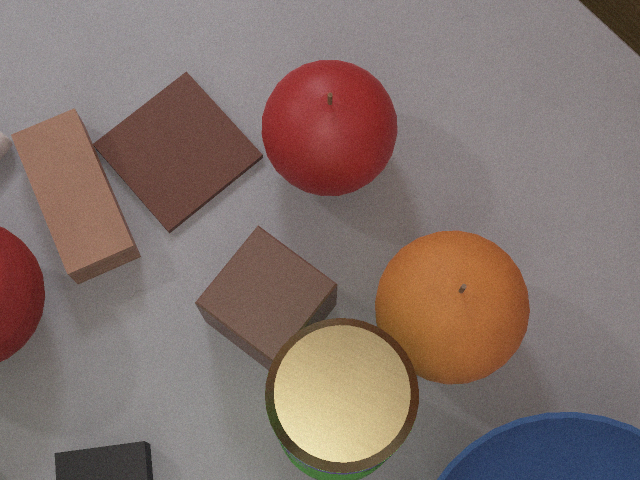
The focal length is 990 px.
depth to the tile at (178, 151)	574 millimetres
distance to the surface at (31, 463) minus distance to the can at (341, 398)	112 millimetres
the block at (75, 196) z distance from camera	546 millimetres
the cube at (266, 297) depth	502 millimetres
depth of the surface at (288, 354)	423 millimetres
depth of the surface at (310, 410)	416 millimetres
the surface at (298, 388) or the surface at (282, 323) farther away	the surface at (282, 323)
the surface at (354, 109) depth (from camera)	513 millimetres
